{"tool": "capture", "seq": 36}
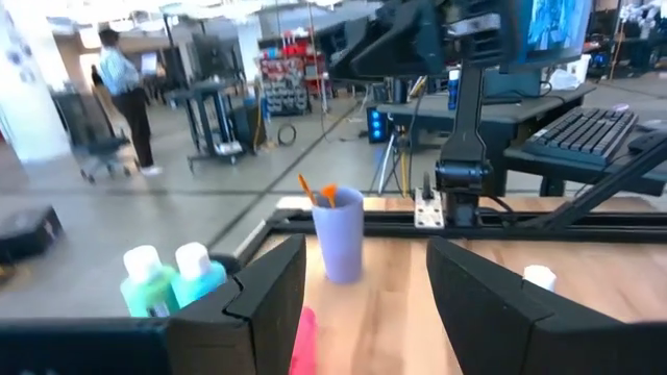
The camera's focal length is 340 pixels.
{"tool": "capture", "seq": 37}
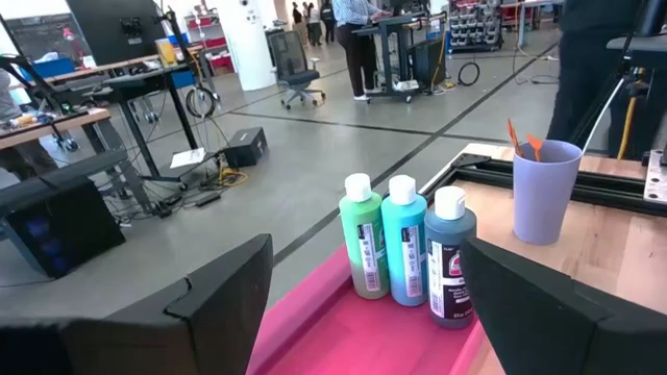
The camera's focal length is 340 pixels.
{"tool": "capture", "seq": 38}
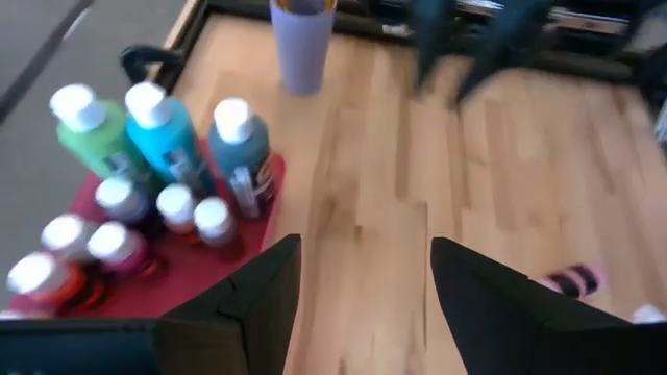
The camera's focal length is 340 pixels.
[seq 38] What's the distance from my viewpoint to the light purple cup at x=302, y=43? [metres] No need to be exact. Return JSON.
{"value_m": 0.40}
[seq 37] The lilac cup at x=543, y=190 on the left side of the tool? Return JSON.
{"value": false}
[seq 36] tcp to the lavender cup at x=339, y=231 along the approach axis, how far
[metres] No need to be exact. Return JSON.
{"value_m": 0.33}
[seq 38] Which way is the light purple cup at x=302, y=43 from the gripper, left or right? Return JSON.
{"value": "left"}
